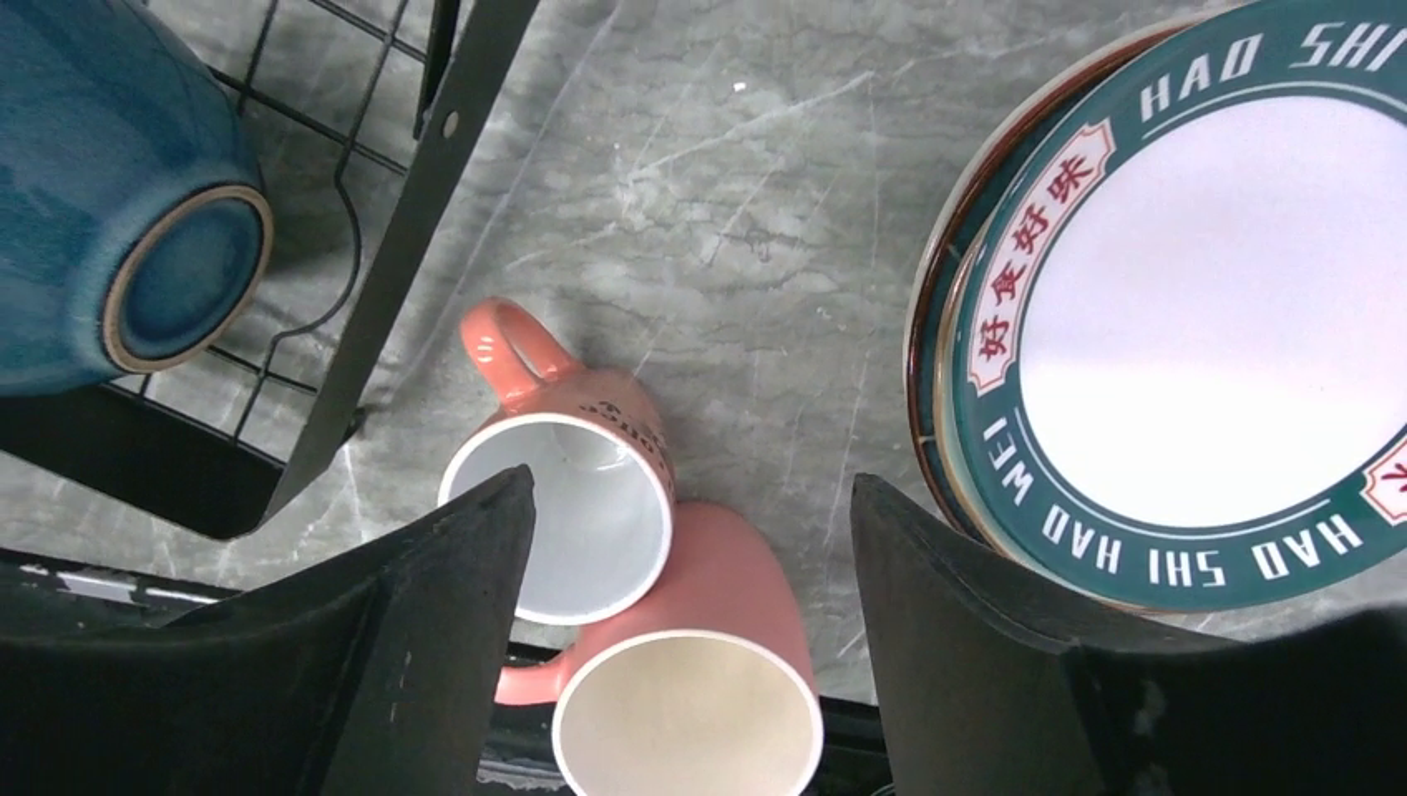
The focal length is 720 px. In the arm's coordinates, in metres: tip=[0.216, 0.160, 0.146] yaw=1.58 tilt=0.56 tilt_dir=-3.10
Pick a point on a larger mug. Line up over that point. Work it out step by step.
Larger mug: at (133, 208)
Where the gripper would land: (712, 331)
Gap right in the picture ≈ -0.137 m
Gap up in the picture ≈ 0.054 m
Picture right, in the arm's axes = (cos(yaw), sin(yaw)) = (cos(1.58), sin(1.58)) = (-0.009, 1.000)
Picture up, in the arm's axes = (-sin(yaw), cos(yaw)) = (-1.000, -0.009)
Move = gap right × picture right + gap up × picture up = -0.137 × (-0.009, 1.000) + 0.054 × (-1.000, -0.009) = (-0.053, -0.137) m
Goal = tip + move = (0.216, 0.160) + (-0.053, -0.137) = (0.163, 0.023) m
Length of the move = √((-0.053)² + (-0.137)²) = 0.147 m
Already lined up (within 0.02 m)? 0.147 ≥ 0.02, so no
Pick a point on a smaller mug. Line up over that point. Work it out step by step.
Smaller mug: at (578, 413)
Where the gripper would land: (712, 331)
Gap right in the picture ≈ -0.035 m
Gap up in the picture ≈ -0.003 m
Picture right, in the arm's axes = (cos(yaw), sin(yaw)) = (cos(1.58), sin(1.58)) = (-0.009, 1.000)
Picture up, in the arm's axes = (-sin(yaw), cos(yaw)) = (-1.000, -0.009)
Move = gap right × picture right + gap up × picture up = -0.035 × (-0.009, 1.000) + (-0.003) × (-1.000, -0.009) = (0.003, -0.035) m
Goal = tip + move = (0.216, 0.160) + (0.003, -0.035) = (0.219, 0.125) m
Length of the move = √(0.003² + (-0.035)²) = 0.035 m
Already lined up (within 0.02 m)? 0.035 ≥ 0.02, so no
